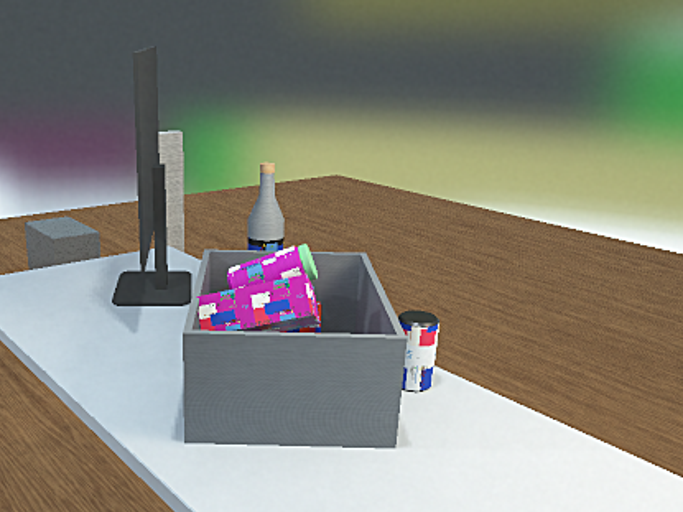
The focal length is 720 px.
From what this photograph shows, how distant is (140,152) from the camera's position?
1.205m

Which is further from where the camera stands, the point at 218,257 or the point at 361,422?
the point at 218,257

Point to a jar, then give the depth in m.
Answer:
(274,267), 1.185 m

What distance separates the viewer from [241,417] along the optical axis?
3.226 feet

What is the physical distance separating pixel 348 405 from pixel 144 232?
50.8 centimetres

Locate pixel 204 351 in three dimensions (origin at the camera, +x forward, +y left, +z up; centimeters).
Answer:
(94.9, 18.3, -12.9)

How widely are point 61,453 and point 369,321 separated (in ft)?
5.292

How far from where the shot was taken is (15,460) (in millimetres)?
2278

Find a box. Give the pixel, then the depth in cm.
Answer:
(260,307), 106.0 cm

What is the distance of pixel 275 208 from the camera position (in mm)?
1476

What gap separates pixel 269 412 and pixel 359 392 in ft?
0.420

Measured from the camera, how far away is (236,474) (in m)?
0.924

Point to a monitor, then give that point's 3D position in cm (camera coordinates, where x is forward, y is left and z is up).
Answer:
(132, 280), at (160.7, 47.9, -5.6)

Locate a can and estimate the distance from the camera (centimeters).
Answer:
[418,349], 117.0 centimeters

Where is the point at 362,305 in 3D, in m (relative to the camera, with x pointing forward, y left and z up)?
(1.295, -0.037, -0.089)

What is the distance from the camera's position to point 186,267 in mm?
1756

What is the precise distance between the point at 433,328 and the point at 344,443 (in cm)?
25.7

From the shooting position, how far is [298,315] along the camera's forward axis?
1.053 meters

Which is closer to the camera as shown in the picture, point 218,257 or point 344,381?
point 344,381

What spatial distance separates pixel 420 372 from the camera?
46.56 inches
